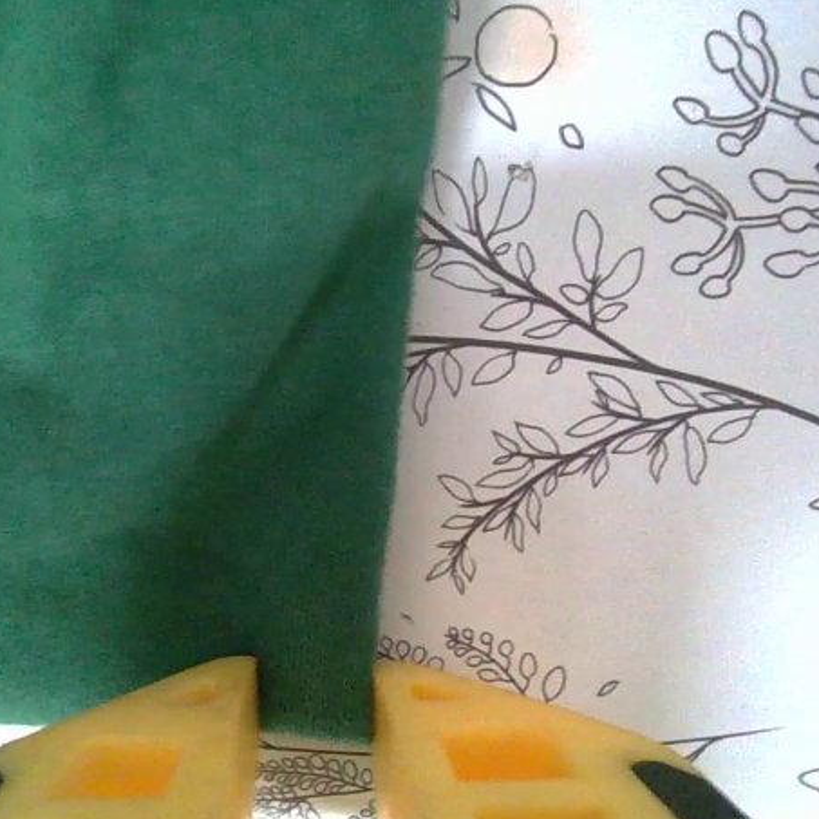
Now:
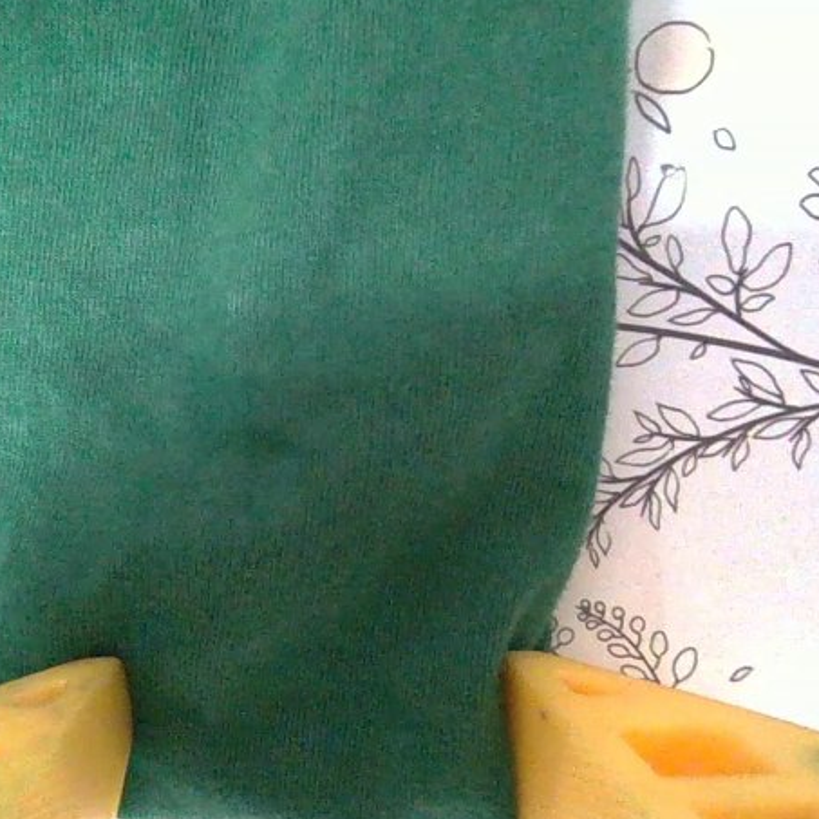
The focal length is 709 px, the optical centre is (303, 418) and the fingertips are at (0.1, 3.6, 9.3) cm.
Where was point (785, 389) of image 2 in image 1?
[641, 401]
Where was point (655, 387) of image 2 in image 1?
[512, 405]
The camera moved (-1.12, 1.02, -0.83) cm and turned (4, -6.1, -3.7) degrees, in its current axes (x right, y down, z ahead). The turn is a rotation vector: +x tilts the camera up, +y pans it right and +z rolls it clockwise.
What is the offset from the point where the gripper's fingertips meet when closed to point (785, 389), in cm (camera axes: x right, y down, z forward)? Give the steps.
Same point in image 1: (641, 401)
Lens distortion: small
Without the rotation = (641, 401) rotated by (-4, 6.1, 3.7) degrees = (739, 477)
Shift in y = 477 − 389 = 88 px
Pixels from centre = 477 − 418 = 59 px
Depth = (focal length × move down − pixels from centre × move ahead) / shift = (709 × 1.02 − 59 × (-0.83)) / 88 = (723.18 − (-48.97)) / 88 = 772.15 / 88 = 8.8 cm
Right of the camera = (x − centre x) × depth / focal length = (785 − 303) × 8.8 / 709 = 6.0 cm
Down from the camera = (y − centre y) × depth / focal length = (389 − 418) × 8.8 / 709 = -0.4 cm
From the fingertips = (right, down, depth) − fingertips = (6.0, -0.4, 8.8) − (0.1, 3.6, 9.3) = (5.9, -4.0, -0.5) cm
Between the fingers? no
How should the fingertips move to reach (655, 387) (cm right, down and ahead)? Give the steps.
Same point in image 1: (512, 405)
Lens distortion: small
Without the rotation = (512, 405) rotated by (-4, 6.1, 3.7) degrees = (596, 472)
Shift in y = 472 − 387 = 85 px
Pixels from centre = 472 − 418 = 54 px
Depth = (focal length × move down − pixels from centre × move ahead) / shift = (709 × 1.02 − 54 × (-0.83)) / 85 = (723.18 − (-44.82)) / 85 = 768 / 85 = 9.0 cm
Right of the camera = (x − centre x) × depth / focal length = (655 − 303) × 9.0 / 709 = 4.5 cm
Down from the camera = (y − centre y) × depth / focal length = (387 − 418) × 9.0 / 709 = -0.4 cm
From the fingertips = (right, down, depth) − fingertips = (4.5, -0.4, 9.0) − (0.1, 3.6, 9.3) = (4.4, -4.0, -0.3) cm
Between the fingers? no
